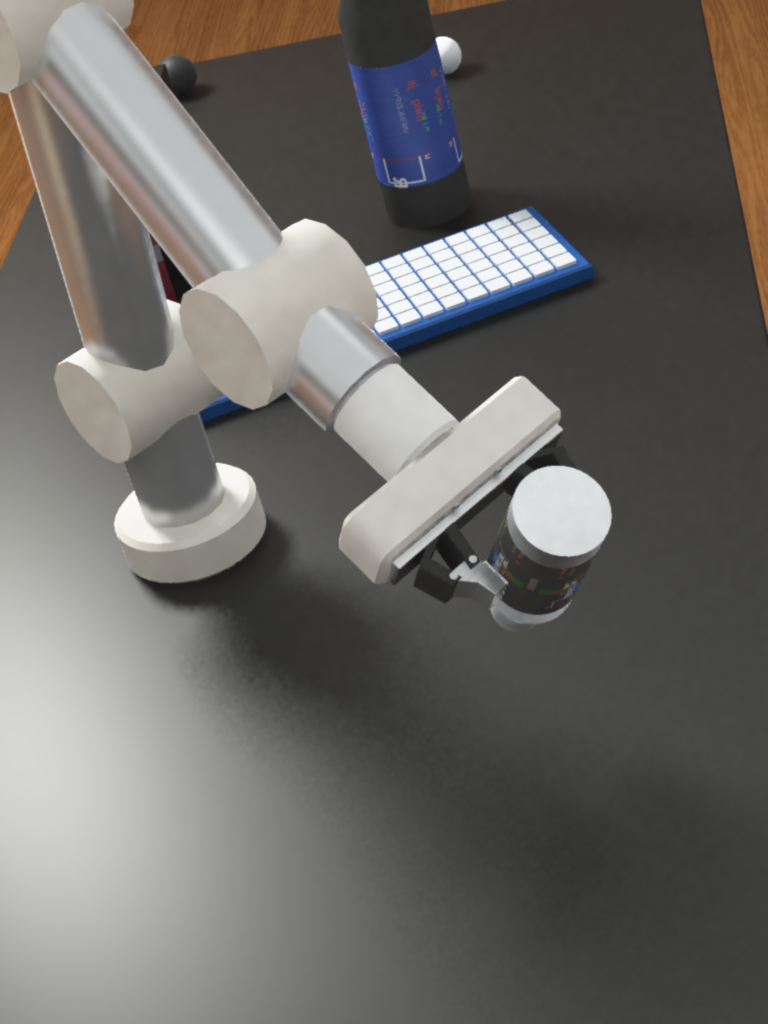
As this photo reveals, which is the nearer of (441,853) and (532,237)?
(441,853)

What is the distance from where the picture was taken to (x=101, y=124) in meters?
1.14

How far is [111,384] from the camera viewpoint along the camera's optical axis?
1.29 meters

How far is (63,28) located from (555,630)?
46.4cm

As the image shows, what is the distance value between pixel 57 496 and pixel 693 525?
0.49m

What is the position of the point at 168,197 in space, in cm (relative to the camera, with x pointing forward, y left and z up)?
(113.5, 12.2, 17.7)

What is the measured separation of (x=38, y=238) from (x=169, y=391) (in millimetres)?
641

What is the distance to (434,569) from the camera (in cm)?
108.4

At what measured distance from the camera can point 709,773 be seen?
3.662 ft

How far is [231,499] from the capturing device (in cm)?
139.0

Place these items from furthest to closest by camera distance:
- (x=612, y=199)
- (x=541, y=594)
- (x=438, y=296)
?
1. (x=612, y=199)
2. (x=438, y=296)
3. (x=541, y=594)

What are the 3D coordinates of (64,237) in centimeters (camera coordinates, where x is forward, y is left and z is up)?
(124.5, 19.8, 17.0)

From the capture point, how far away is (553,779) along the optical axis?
1141 mm

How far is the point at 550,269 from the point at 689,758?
0.57 metres

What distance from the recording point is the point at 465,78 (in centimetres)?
197.7

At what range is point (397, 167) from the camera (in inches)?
67.20

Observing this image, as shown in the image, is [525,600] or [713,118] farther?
[713,118]
